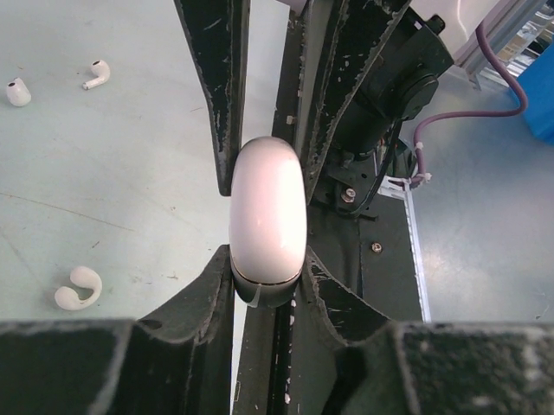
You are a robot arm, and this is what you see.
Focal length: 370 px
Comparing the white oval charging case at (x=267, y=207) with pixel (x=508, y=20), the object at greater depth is pixel (x=508, y=20).
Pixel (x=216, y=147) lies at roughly 12 cm from the camera.
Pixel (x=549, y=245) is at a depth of 44 cm.
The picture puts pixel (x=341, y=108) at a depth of 11 cm.
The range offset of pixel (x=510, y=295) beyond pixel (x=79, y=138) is 7 cm.
